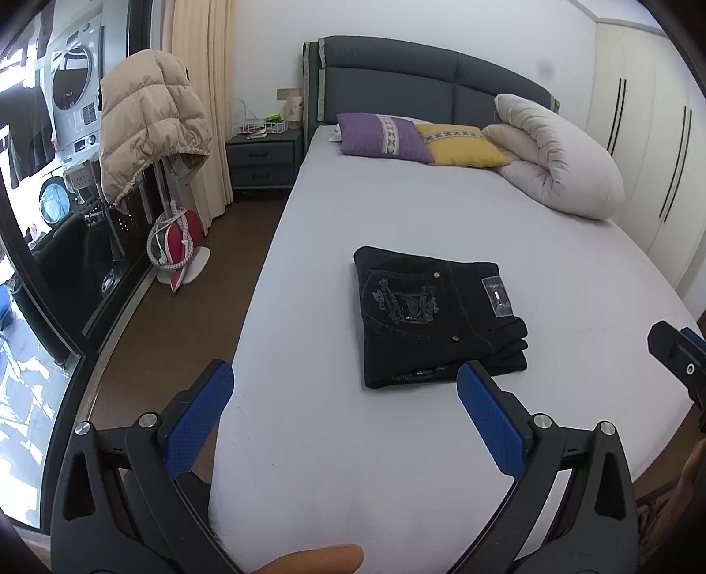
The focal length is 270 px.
In the real scene, the surface at (501, 262) and the bed at (396, 442) are separated by 557 mm, point to point.
Along the camera's viewing axis, the surface at (392, 198) is 879 mm out.
For the surface at (540, 294) versus the bed at (396, 442), closer to the camera is the bed at (396, 442).
The z-distance from the camera to the surface at (332, 524) is 273 mm.
The range from the camera to the surface at (512, 338) is 431 mm.
The surface at (392, 198) and the surface at (540, 294) are 561 mm apart.
The image puts the surface at (385, 497) at a depth of 300 mm.
The real-world distance between the surface at (417, 466) and the surface at (332, 524) is approximately 151 mm.
